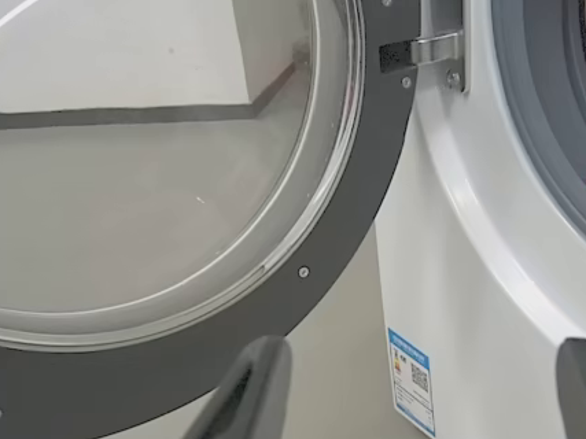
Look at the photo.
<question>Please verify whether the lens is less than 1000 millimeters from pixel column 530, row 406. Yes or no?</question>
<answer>yes</answer>
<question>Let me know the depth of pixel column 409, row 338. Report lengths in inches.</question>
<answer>25.4 inches</answer>
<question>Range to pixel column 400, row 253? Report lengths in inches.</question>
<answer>24.0 inches</answer>
